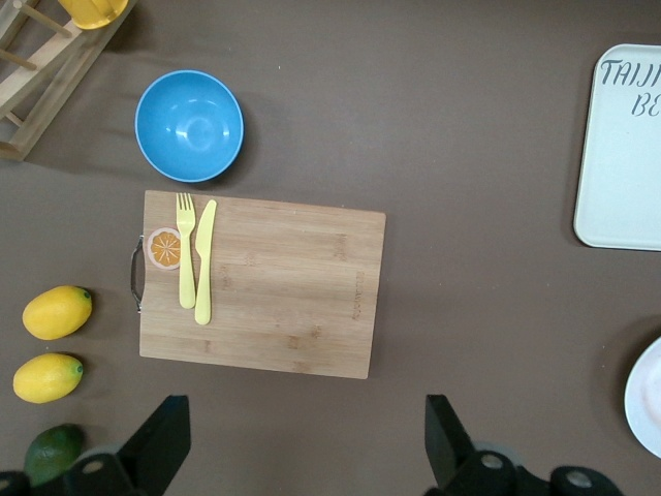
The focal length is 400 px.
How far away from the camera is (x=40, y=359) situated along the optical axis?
0.545 m

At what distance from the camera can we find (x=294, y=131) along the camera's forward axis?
54.3cm

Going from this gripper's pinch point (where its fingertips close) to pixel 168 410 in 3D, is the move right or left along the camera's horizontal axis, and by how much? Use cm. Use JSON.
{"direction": "left", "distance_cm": 4.6}

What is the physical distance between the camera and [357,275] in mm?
553

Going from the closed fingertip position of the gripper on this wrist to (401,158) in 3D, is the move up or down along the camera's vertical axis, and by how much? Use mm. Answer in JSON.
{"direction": "up", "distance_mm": 190}

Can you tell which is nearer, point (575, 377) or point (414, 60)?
point (414, 60)

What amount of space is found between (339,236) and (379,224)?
5.7 centimetres

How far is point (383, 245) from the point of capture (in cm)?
55.9

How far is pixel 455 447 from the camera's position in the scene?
0.114m

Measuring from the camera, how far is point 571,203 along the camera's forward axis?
551 mm

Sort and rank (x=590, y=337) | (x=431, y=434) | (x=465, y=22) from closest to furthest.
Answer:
(x=431, y=434), (x=465, y=22), (x=590, y=337)

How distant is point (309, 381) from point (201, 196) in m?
0.303

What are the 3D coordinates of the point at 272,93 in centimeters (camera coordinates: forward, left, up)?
(53.7, 8.3, 21.3)

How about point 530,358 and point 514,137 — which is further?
point 530,358

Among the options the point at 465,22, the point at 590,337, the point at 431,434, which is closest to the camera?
the point at 431,434

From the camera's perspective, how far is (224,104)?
512mm

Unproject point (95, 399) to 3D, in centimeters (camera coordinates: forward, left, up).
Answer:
(58.9, 35.4, -21.9)

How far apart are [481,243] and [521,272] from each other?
0.071 m

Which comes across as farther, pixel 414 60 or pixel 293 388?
pixel 293 388

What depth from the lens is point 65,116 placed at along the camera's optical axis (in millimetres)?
543

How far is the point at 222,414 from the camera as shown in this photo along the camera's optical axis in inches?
23.23

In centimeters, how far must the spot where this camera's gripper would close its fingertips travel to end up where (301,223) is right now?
39.5

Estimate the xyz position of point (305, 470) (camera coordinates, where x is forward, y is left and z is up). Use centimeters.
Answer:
(59.9, 4.3, -32.9)

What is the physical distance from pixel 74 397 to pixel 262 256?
0.358 metres

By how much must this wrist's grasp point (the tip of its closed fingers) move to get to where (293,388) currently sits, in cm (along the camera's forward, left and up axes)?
(42.0, 4.8, -13.6)

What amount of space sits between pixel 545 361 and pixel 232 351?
1.482 ft

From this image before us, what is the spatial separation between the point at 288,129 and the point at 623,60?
0.455 meters
